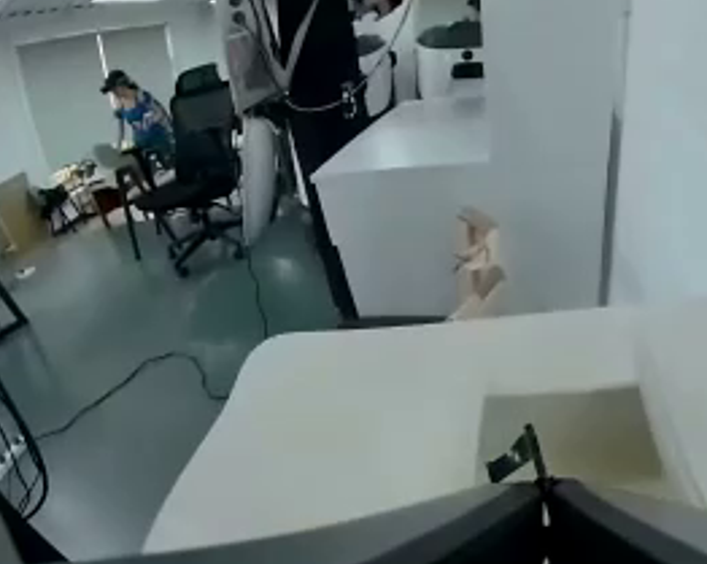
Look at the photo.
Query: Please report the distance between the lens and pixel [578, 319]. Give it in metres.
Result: Approximately 0.297 m.
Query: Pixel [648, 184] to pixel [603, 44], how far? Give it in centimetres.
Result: Approximately 29.0 cm.
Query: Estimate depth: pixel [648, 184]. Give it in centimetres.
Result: About 50.9 cm from the camera.
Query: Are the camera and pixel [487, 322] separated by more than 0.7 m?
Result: no
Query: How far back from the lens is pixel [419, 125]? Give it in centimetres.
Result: I'd say 118.3 cm.
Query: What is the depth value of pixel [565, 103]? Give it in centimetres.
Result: Its depth is about 65.2 cm.
